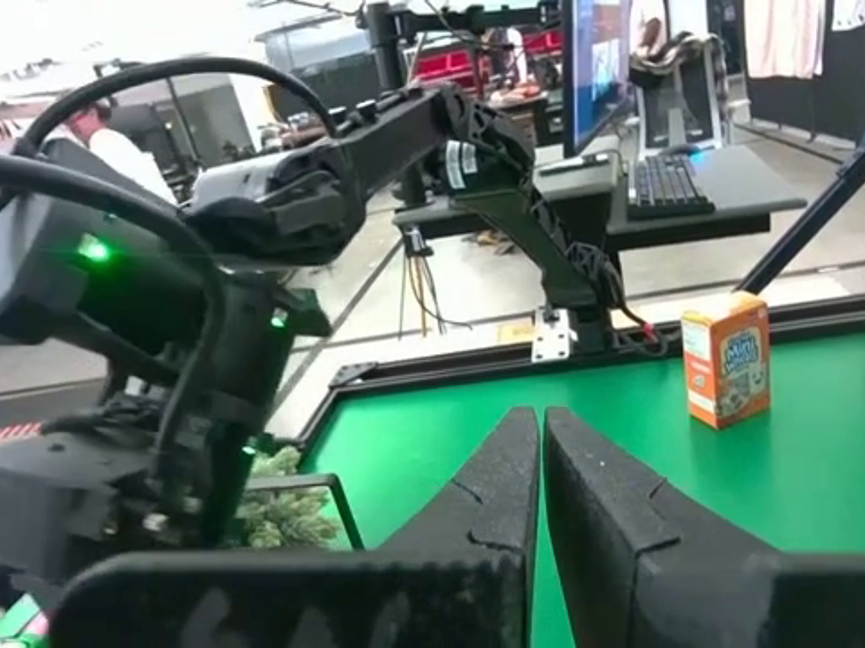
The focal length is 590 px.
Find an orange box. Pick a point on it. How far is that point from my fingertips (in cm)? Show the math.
Where the fingertips would meet: pixel (540, 431), depth ~ 11.0 cm
Orange box: pixel (727, 330), depth ~ 56.2 cm
Forward = object depth - fingertip depth = 56.2 - 11.0 = 45.2 cm
Right of the fingertips ~ 22.2 cm
Down from the fingertips ~ -1.9 cm
Distance = sqrt(forward**2 + right**2 + down**2) = sqrt(45.2**2 + 22.2**2 + (-1.9)**2) = 50.4 cm
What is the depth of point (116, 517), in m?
0.189
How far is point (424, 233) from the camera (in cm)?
125.6
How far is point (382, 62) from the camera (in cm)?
115.2
